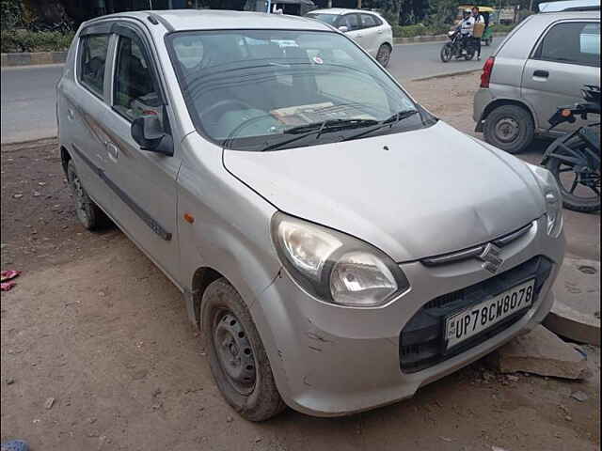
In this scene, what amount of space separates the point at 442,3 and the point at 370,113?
186cm

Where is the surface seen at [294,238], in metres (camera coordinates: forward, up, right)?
(1.81, -0.04, -0.02)

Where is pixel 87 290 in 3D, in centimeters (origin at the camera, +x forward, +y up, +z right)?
(270, -34, -111)

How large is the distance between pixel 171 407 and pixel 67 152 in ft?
8.32

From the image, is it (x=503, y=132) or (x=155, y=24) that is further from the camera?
(x=503, y=132)

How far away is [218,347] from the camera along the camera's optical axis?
2328mm

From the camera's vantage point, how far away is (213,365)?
7.85 ft

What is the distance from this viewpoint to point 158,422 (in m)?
2.14

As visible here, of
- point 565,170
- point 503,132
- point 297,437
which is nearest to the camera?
point 297,437

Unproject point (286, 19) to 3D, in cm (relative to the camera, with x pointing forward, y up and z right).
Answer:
(327, 131, -9)

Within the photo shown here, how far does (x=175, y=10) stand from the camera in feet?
10.4

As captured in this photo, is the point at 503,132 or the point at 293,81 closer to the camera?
the point at 293,81

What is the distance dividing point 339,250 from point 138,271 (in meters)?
2.07

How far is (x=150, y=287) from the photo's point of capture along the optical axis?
10.7ft

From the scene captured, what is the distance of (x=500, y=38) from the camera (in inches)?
235

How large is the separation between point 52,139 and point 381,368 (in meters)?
5.48

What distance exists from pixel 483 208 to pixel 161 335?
5.86 feet

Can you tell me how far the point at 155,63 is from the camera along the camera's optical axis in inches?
103

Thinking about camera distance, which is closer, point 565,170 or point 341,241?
point 341,241

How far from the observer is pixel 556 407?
2291mm

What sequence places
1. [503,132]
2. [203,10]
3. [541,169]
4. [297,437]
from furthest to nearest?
[503,132] > [203,10] > [541,169] > [297,437]

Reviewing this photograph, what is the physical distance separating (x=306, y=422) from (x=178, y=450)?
1.76 feet

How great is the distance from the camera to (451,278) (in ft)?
5.99
